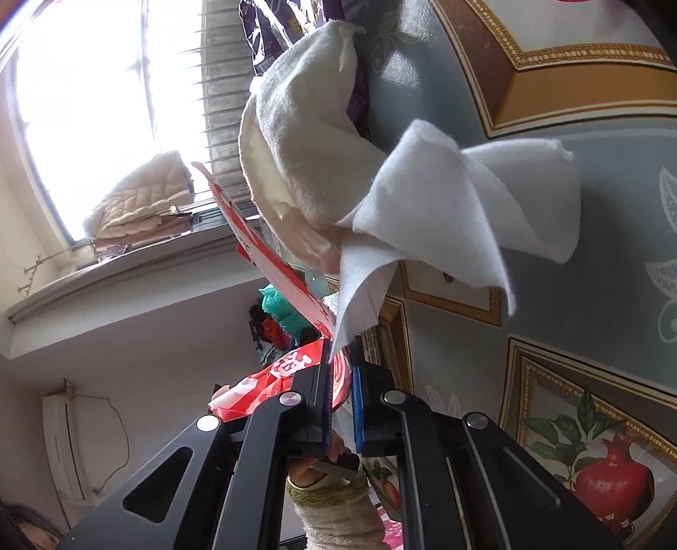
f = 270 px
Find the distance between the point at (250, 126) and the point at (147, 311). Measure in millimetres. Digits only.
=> 1311
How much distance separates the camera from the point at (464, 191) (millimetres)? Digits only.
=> 65
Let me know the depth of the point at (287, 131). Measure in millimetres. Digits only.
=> 114
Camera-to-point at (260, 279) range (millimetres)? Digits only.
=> 1313
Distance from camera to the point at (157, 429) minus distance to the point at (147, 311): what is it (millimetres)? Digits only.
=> 299
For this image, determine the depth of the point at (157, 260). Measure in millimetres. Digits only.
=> 1208
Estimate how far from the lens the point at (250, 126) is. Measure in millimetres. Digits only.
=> 139
